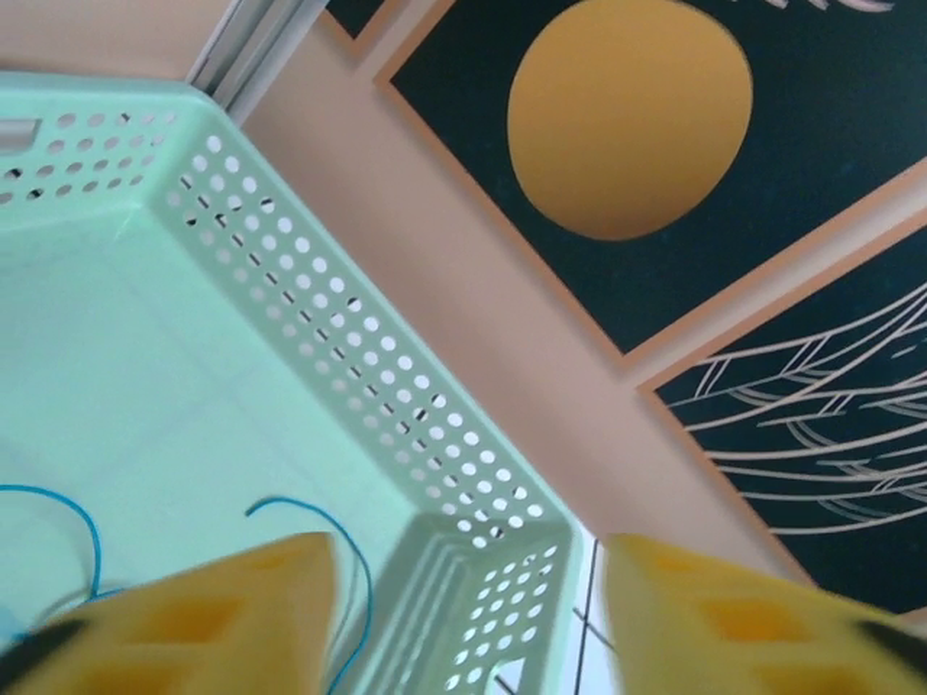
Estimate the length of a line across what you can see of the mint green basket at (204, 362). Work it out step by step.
True span ≈ 17.4 cm
Edges: (101, 535), (378, 293)
Apparent span = √((378 - 101)² + (535 - 293)²) = 368 px
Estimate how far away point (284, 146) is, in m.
0.520
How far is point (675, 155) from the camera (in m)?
0.433
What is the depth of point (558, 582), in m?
0.298
